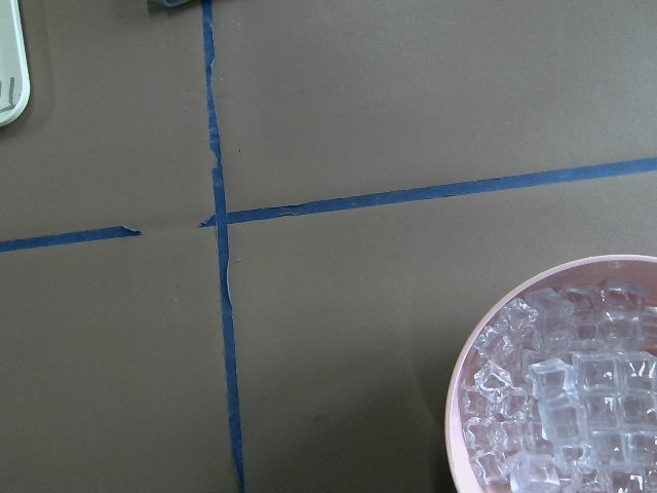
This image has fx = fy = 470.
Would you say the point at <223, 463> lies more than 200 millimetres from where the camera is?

Yes.

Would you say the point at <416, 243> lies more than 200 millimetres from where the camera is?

Yes.

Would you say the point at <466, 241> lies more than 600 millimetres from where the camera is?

No.

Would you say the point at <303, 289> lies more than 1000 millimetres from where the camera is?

No.

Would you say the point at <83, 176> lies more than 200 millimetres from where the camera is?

Yes.

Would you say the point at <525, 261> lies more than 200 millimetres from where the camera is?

Yes.

